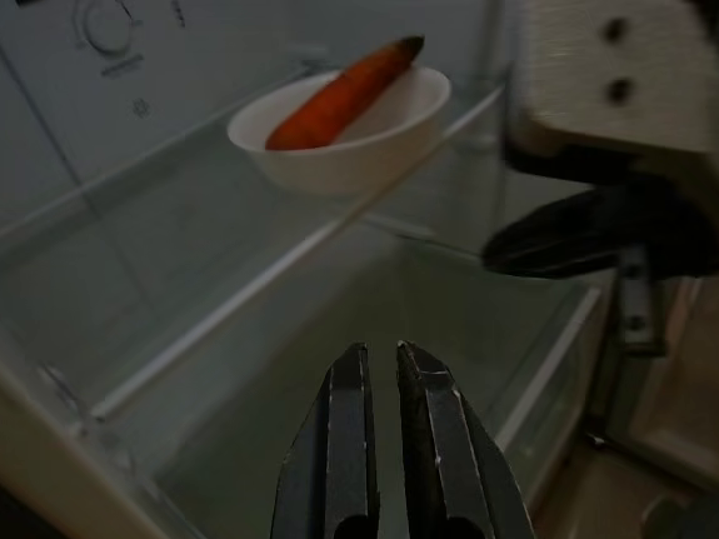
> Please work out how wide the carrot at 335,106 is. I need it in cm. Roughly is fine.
3 centimetres.
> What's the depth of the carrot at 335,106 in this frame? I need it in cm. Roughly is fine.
33 centimetres.
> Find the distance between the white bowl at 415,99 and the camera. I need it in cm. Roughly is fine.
36 centimetres.
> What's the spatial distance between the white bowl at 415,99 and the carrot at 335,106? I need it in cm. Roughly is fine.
7 centimetres.
